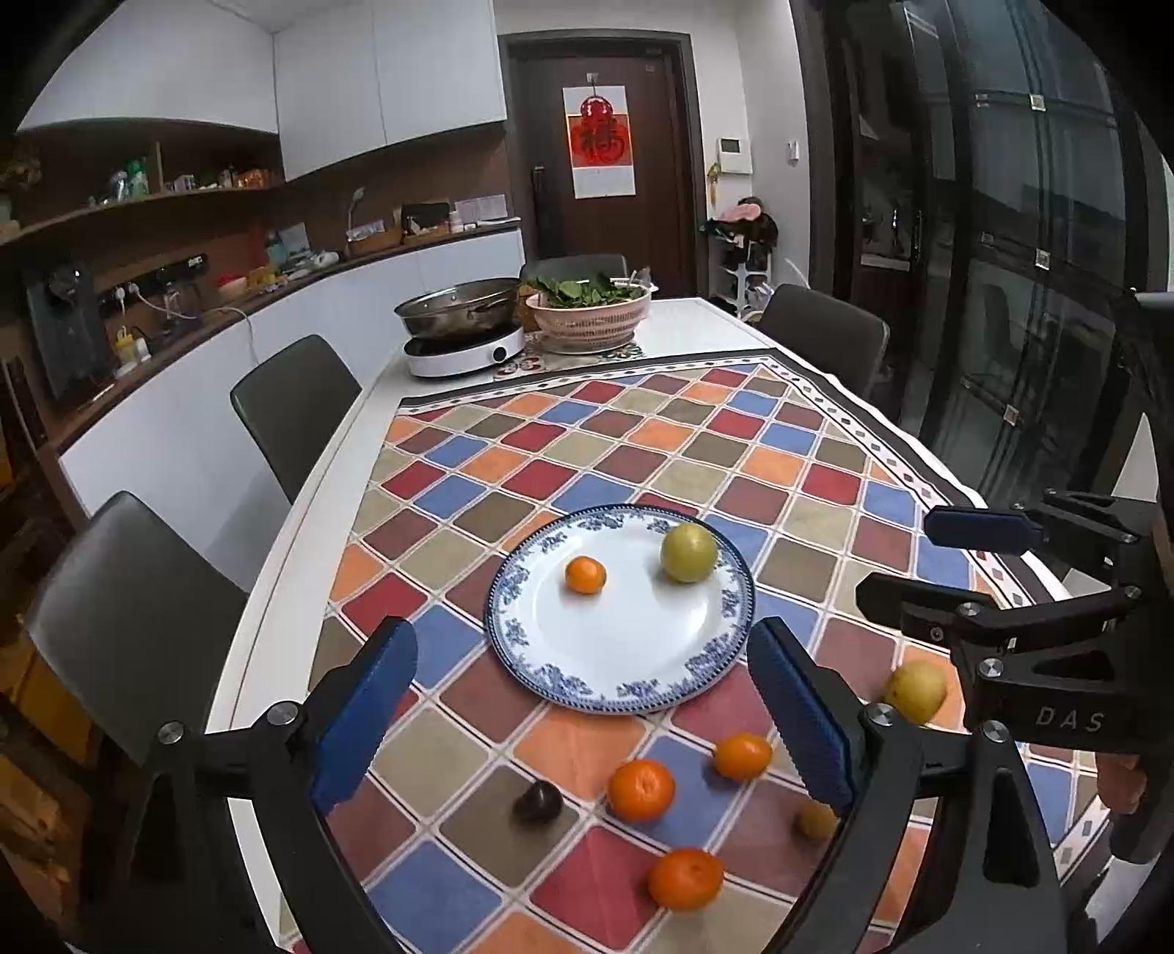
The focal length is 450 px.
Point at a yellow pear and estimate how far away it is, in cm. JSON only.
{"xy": [914, 692], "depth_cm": 21.8}
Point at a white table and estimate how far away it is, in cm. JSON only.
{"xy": [308, 573], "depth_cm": 42.3}
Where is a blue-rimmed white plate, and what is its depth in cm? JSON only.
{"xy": [624, 646], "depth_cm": 32.7}
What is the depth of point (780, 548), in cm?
39.3
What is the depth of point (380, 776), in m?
0.251
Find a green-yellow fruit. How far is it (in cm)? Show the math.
Location: (688, 551)
Endpoints: (684, 584), (694, 522)
Size in the image = √((694 - 684)² + (584 - 522)²) = 63 px
True size ≈ 5.1 cm
Distance from the camera = focal length × true size / size in the image = 450 × 5.1 / 63 = 36.4 cm
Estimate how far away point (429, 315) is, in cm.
75.3
